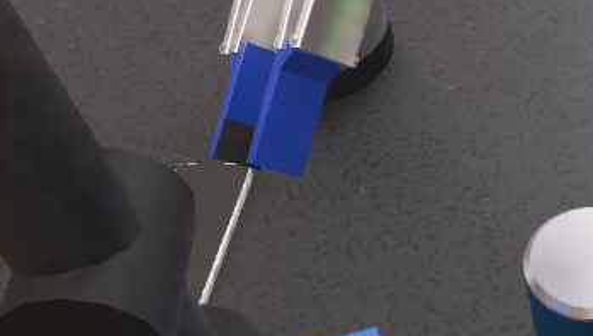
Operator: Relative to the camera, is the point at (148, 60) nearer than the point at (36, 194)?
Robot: no
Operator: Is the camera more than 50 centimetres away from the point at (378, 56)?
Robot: yes
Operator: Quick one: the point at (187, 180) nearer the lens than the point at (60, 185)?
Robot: no
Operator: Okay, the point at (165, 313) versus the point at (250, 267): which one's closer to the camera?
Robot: the point at (165, 313)
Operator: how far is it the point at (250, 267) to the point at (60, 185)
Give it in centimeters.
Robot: approximately 28.1 centimetres
